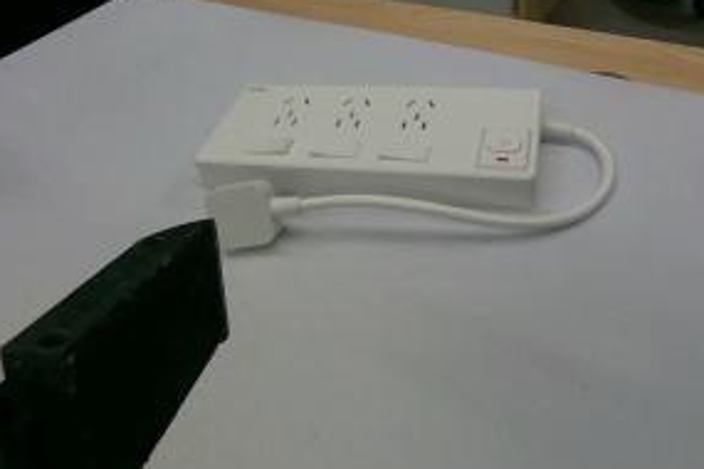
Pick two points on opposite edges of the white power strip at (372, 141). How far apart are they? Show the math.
Physical span ≈ 21.2 cm
Endpoints: (212, 133), (538, 150)
Apparent span = √((538 − 212)² + (150 − 133)²) = 326 px
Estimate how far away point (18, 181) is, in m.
0.39
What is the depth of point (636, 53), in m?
0.45
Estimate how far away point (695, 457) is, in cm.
20.4
